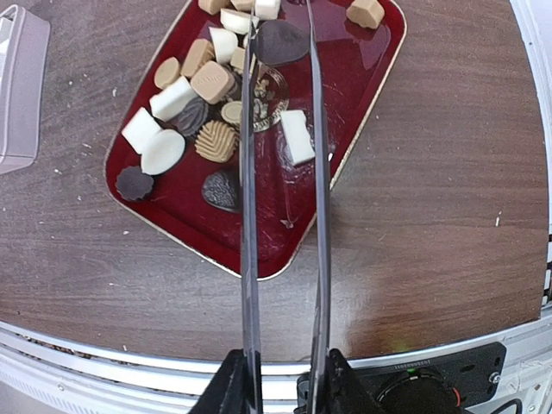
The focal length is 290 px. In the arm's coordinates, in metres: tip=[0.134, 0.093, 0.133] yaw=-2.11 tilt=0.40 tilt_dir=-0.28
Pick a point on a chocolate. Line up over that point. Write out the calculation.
Chocolate: at (134, 185)
Where the gripper would land: (302, 271)
Offset right in the picture ≈ -0.122 m
Offset up in the picture ≈ 0.068 m
Picture right, in the arm's axes = (cos(yaw), sin(yaw)) = (cos(-2.11), sin(-2.11)) = (-0.513, -0.858)
Picture up, in the arm's axes = (-sin(yaw), cos(yaw)) = (0.858, -0.513)
Move = offset right × picture right + offset up × picture up = -0.122 × (-0.513, -0.858) + 0.068 × (0.858, -0.513) = (0.121, 0.070) m
New position = tip + move = (0.134, 0.093) + (0.121, 0.070) = (0.255, 0.163) m
Distance to move = √(0.121² + 0.070²) = 0.140 m
Already lined up (within 0.02 m)? 0.140 ≥ 0.02, so no
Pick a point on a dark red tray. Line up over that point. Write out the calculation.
Dark red tray: at (357, 55)
Where the gripper would land: (302, 271)
Offset right in the picture ≈ 0.047 m
Offset up in the picture ≈ 0.165 m
Picture right, in the arm's axes = (cos(yaw), sin(yaw)) = (cos(-2.11), sin(-2.11)) = (-0.513, -0.858)
Picture up, in the arm's axes = (-sin(yaw), cos(yaw)) = (0.858, -0.513)
Move = offset right × picture right + offset up × picture up = 0.047 × (-0.513, -0.858) + 0.165 × (0.858, -0.513) = (0.117, -0.125) m
New position = tip + move = (0.134, 0.093) + (0.117, -0.125) = (0.251, -0.032) m
Distance to move = √(0.117² + (-0.125)²) = 0.171 m
Already lined up (within 0.02 m)? 0.171 ≥ 0.02, so no
